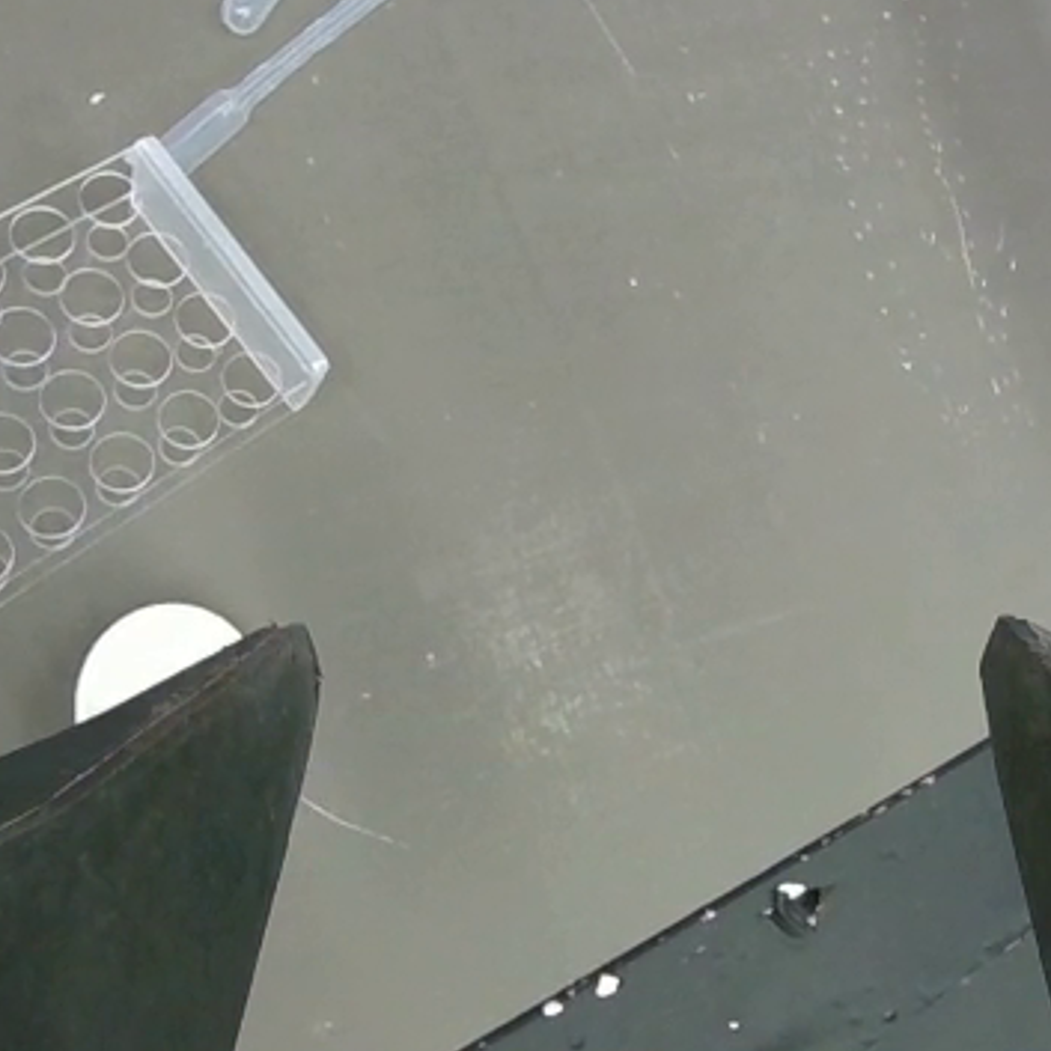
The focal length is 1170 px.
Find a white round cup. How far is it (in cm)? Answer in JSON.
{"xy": [156, 641], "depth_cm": 29.1}
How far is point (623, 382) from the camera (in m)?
0.38
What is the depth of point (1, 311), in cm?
30.4
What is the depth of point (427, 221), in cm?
36.2
